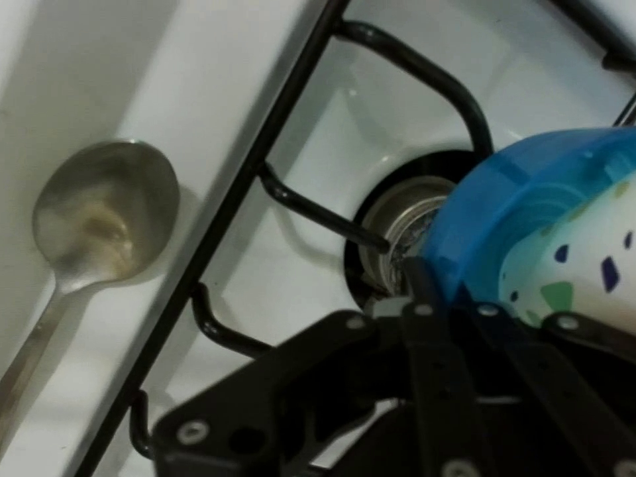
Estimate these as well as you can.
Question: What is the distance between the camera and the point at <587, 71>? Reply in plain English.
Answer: Along the camera's viewing axis, the point at <587, 71> is 8.8in out.

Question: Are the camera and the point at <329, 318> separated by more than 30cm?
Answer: No

